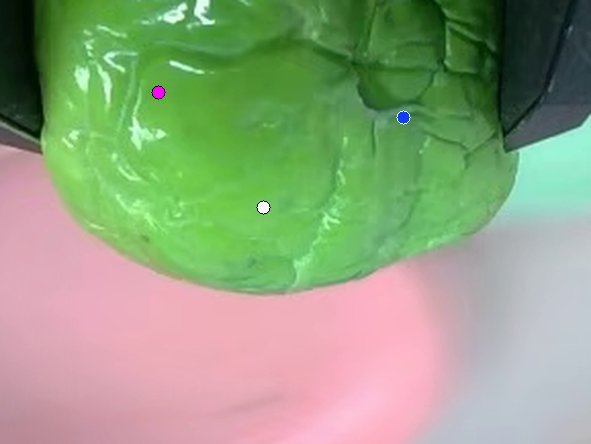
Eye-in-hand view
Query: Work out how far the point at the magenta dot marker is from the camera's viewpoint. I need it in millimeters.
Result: Approximately 80 mm.
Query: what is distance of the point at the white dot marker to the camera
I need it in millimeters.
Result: Maybe 86 mm.
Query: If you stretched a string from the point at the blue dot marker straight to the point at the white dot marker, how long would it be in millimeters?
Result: It comes to 18 mm.
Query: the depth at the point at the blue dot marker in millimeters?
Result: It's roughly 84 mm from the lens.
